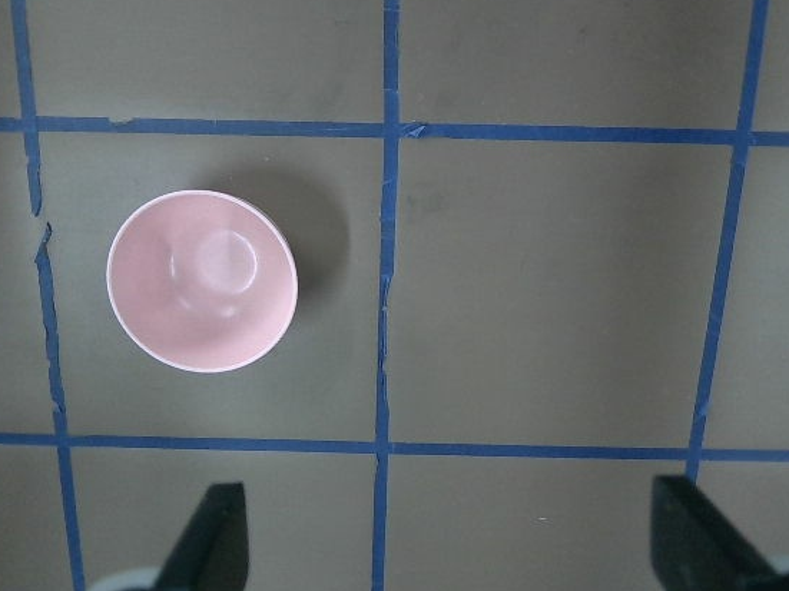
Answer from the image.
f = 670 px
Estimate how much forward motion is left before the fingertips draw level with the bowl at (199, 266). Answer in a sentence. The axial distance from the jaws to the bowl is 0.305 m.
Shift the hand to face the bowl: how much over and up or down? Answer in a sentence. The sideways and vertical offset from the gripper's axis to the bowl is 0.151 m left and 0.018 m up.
